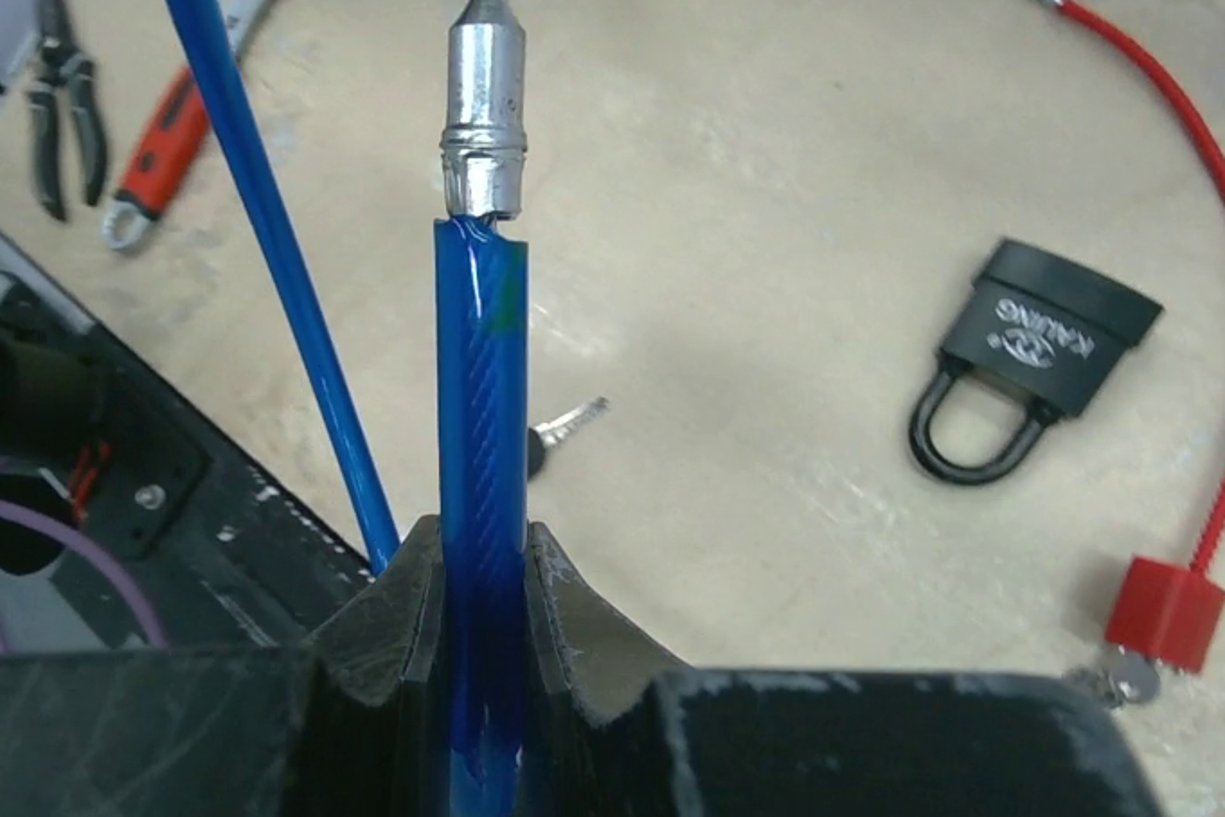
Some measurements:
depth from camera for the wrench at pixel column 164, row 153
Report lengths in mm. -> Close to 454mm.
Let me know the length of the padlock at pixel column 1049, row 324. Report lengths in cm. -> Around 8.5cm long.
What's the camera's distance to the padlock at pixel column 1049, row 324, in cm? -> Estimated at 27.5cm.
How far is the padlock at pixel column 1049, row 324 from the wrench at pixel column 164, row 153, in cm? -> 44.7cm
